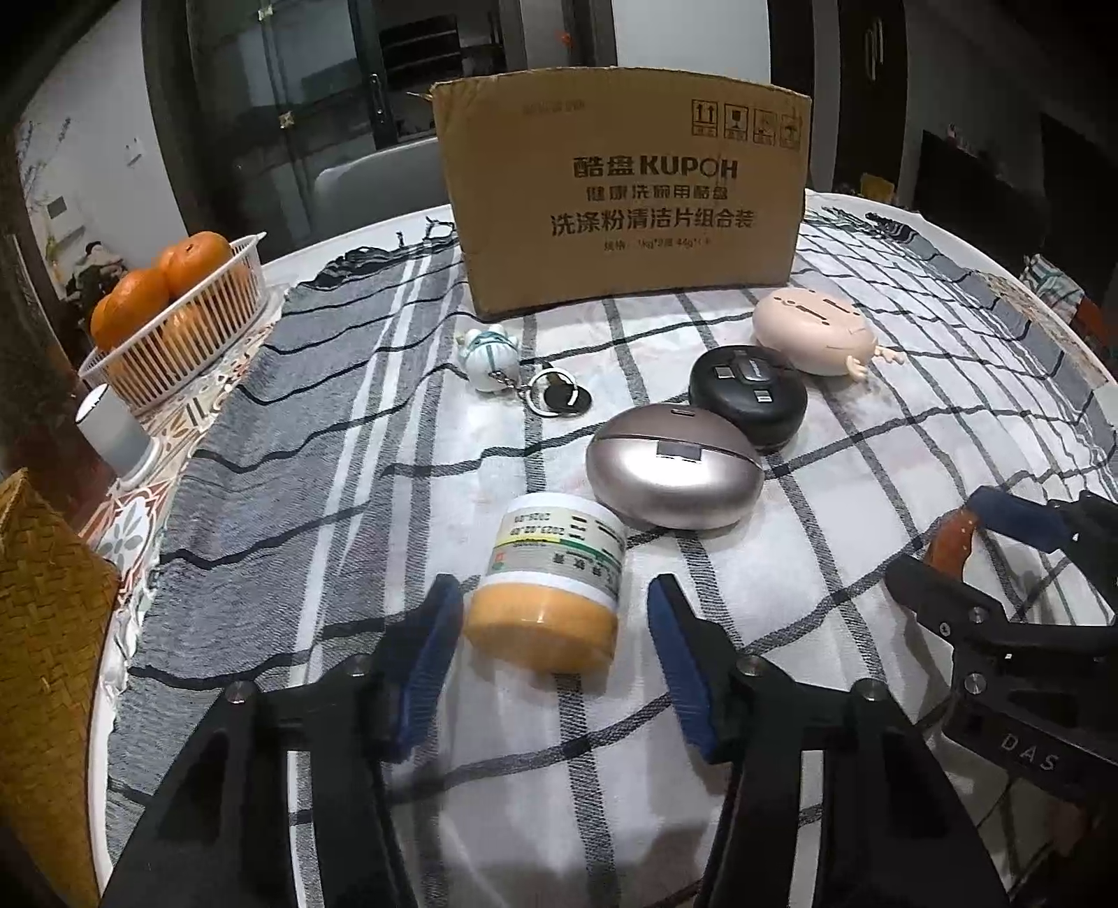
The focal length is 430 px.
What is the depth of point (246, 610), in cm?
13.7
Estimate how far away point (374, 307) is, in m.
0.295
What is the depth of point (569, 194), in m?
0.199
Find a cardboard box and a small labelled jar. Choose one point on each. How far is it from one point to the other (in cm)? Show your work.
Cardboard box: at (587, 181), depth ~ 19.4 cm
Small labelled jar: at (545, 597), depth ~ 9.7 cm
Gap in the image plane ~ 19.0 cm
Depth gap = 19.4 - 9.7 = 9.7 cm
Straight-line distance = sqrt(gap in the image plane**2 + depth gap**2) = sqrt(19.0**2 + 9.7**2) = 21.3 cm
